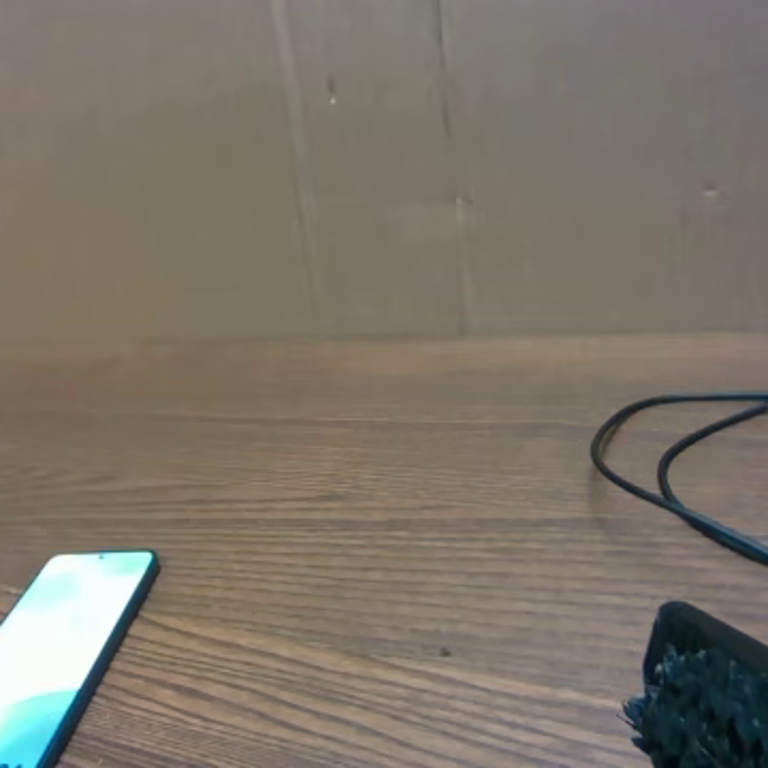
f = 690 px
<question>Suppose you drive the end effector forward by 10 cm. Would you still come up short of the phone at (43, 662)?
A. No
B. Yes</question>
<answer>B</answer>
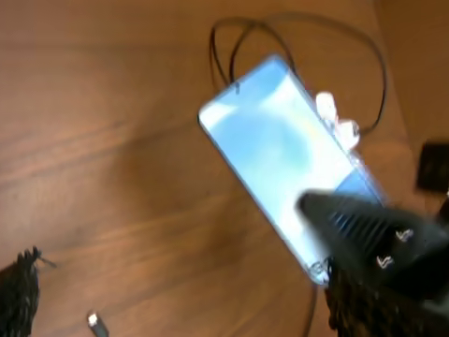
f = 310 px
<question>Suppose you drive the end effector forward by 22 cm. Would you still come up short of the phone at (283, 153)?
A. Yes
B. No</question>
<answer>B</answer>
